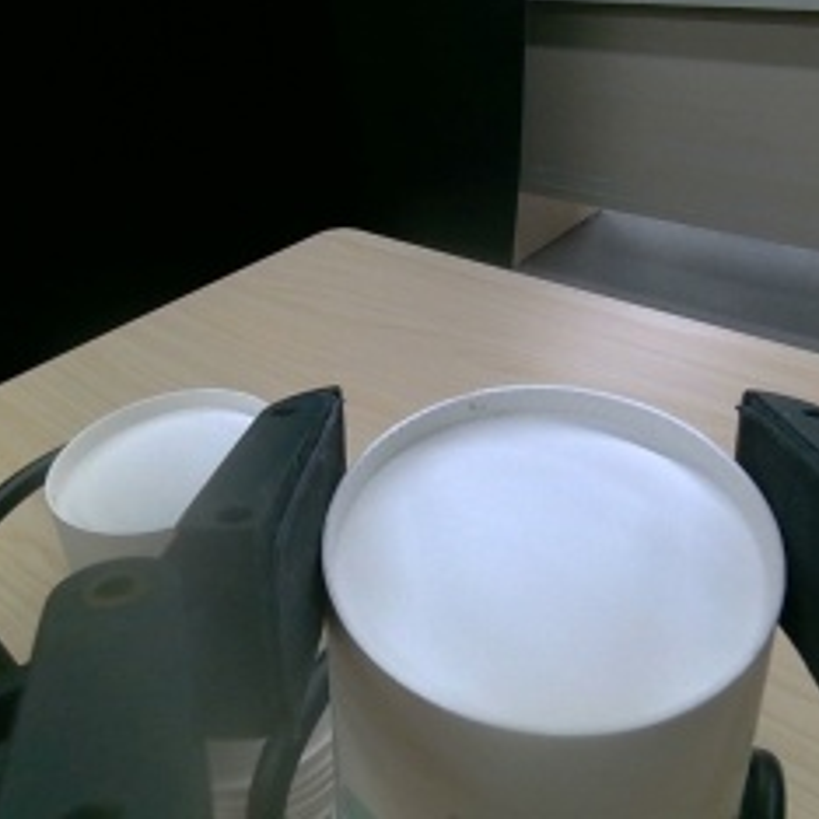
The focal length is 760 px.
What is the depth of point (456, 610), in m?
0.079
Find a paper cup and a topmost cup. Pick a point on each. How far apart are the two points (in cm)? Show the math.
Paper cup: at (554, 558), depth ≈ 8.4 cm
Topmost cup: at (134, 467), depth ≈ 17.1 cm
Difference across the image ≈ 8.5 cm
Depth difference = 17.1 − 8.4 = 8.7 cm
Total distance = √(difference across the image² + depth difference²) = √(8.5² + 8.7²) = 12.2 cm
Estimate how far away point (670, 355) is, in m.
0.456
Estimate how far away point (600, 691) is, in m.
0.071
